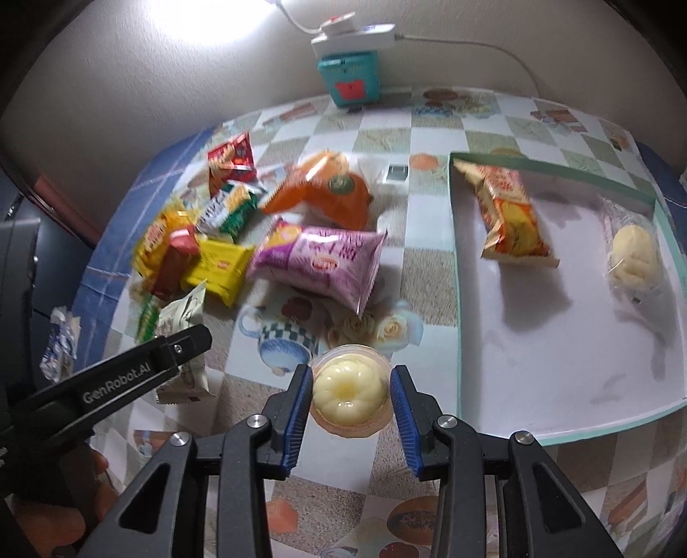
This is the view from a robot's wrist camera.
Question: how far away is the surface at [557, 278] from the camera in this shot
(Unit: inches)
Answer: around 6.4 in

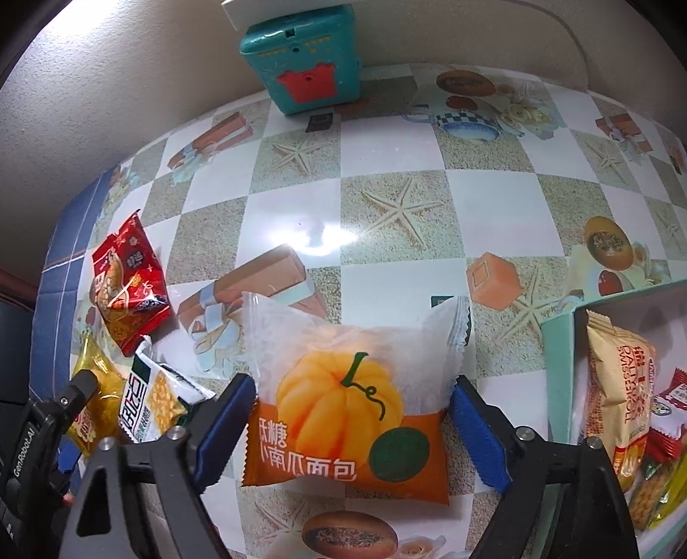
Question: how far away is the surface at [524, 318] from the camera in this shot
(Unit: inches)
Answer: around 4.7 in

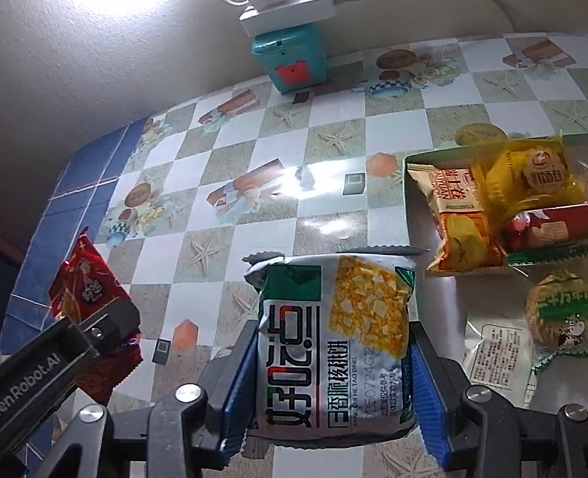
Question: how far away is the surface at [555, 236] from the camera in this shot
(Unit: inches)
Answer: around 7.0 in

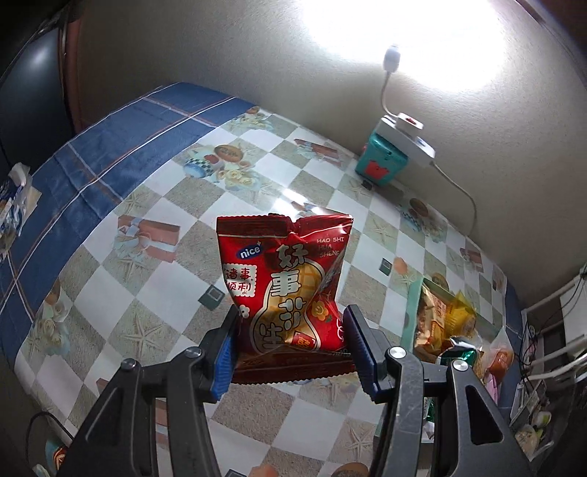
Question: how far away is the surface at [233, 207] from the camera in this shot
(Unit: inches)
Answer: around 11.5 in

